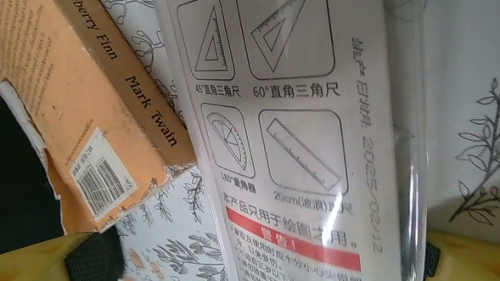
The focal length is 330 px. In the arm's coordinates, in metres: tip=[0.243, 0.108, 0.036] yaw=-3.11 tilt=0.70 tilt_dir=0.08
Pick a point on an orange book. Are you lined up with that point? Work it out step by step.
Orange book: at (67, 86)
Going straight down, the gripper lands at: (278, 218)
Offset right in the image: about -0.105 m
Offset up in the image: about 0.023 m
Image right, in the arm's axes = (cos(yaw), sin(yaw)) = (cos(-3.11), sin(-3.11)) = (-1.000, -0.032)
Image up, in the arm's axes = (-sin(yaw), cos(yaw)) = (0.032, -1.000)
Move = offset right * image right + offset up * image up = -0.105 * (-1.000, -0.032) + 0.023 * (0.032, -1.000) = (0.106, -0.020) m
Target = tip + move = (0.243, 0.108) + (0.106, -0.020) = (0.349, 0.088) m
Distance to move = sqrt(0.106^2 + (-0.020)^2) = 0.108 m
Lined up (within 0.02 m)? 0.108 >= 0.02, so no
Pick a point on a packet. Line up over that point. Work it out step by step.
Packet: at (287, 129)
Going straight down, the gripper lands at: (278, 218)
Offset right in the image: about 0.002 m
Offset up in the image: about 0.033 m
Image right, in the arm's axes = (cos(yaw), sin(yaw)) = (cos(-3.11), sin(-3.11)) = (-1.000, -0.032)
Image up, in the arm's axes = (-sin(yaw), cos(yaw)) = (0.032, -1.000)
Move = offset right * image right + offset up * image up = 0.002 * (-1.000, -0.032) + 0.033 * (0.032, -1.000) = (-0.001, -0.033) m
Target = tip + move = (0.243, 0.108) + (-0.001, -0.033) = (0.242, 0.075) m
Distance to move = sqrt((-0.001)^2 + (-0.033)^2) = 0.033 m
Lined up to begin with (within 0.02 m)? 0.033 >= 0.02, so no
